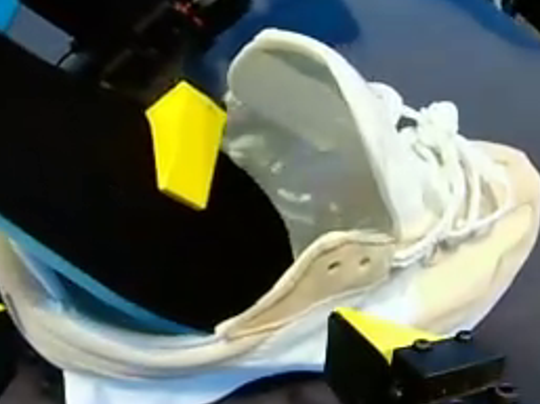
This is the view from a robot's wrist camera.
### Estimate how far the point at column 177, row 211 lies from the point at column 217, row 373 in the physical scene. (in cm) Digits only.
7.5

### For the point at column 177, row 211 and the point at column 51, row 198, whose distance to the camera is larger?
point at column 177, row 211

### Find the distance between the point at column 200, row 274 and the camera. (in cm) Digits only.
13.8

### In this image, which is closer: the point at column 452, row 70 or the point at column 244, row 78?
point at column 244, row 78

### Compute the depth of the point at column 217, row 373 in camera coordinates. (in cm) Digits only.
17.2

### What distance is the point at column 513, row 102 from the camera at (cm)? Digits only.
36.5

